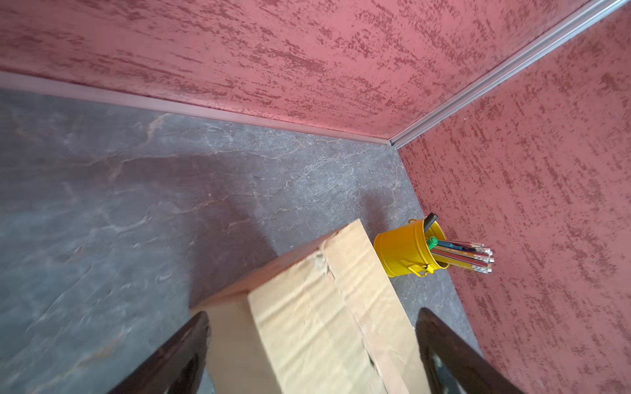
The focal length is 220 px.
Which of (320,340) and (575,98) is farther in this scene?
(575,98)

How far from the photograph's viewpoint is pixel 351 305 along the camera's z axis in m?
0.170

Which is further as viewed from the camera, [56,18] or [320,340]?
[56,18]

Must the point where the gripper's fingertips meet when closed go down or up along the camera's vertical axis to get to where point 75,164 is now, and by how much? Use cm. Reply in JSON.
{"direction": "up", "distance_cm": 8.1}

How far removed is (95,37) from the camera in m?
0.234

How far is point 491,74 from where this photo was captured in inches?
23.09

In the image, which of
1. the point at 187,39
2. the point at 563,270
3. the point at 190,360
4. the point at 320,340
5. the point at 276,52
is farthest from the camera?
the point at 563,270

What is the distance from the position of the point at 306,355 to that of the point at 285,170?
0.306m

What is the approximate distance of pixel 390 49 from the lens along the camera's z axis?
0.382 metres

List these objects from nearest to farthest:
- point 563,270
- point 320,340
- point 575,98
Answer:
point 320,340, point 575,98, point 563,270

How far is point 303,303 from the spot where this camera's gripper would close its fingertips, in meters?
0.056

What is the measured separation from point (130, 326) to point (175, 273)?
0.055 m

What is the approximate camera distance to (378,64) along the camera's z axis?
16.02 inches

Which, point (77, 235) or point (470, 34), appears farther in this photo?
point (470, 34)

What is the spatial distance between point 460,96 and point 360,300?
2.290ft

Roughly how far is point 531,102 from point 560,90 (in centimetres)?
5.0

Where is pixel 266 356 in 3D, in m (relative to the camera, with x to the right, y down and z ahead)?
(-0.026, 0.085, 0.125)

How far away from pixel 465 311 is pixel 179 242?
822mm

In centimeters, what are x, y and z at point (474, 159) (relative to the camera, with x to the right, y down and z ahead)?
(47.2, -9.9, 64.8)

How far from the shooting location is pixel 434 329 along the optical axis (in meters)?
0.081

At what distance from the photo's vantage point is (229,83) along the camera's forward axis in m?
0.343

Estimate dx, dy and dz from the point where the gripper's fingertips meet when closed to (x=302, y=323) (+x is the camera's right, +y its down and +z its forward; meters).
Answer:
(-0.006, 0.026, 0.048)

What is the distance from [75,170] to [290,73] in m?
0.294

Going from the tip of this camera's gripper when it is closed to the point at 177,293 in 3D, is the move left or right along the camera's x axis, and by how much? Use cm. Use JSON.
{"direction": "left", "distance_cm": 14.8}

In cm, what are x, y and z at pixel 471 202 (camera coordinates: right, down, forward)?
(47.2, 1.8, 66.2)

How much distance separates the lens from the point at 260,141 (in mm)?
395

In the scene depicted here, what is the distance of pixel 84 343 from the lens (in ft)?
0.627
